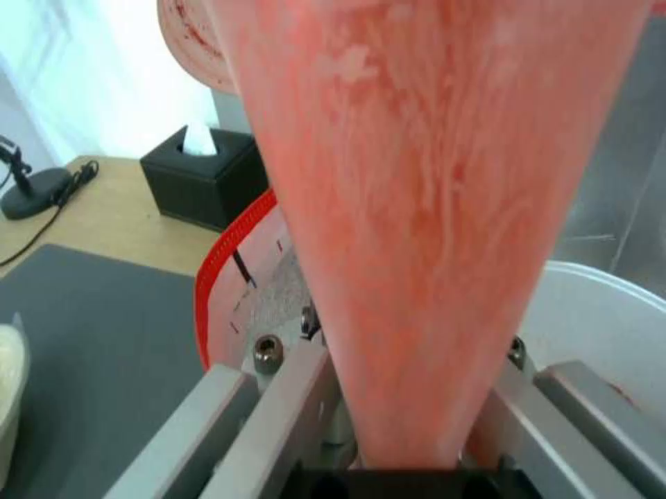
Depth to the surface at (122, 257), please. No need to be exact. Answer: Approximately 61 centimetres.
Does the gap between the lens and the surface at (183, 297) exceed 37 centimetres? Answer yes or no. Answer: Yes.
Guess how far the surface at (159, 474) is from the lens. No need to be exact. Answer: That's 6 centimetres.
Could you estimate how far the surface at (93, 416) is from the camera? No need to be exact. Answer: About 41 centimetres.
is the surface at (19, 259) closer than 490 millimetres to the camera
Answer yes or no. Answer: No.
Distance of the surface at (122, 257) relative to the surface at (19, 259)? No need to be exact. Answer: Just about 24 centimetres.
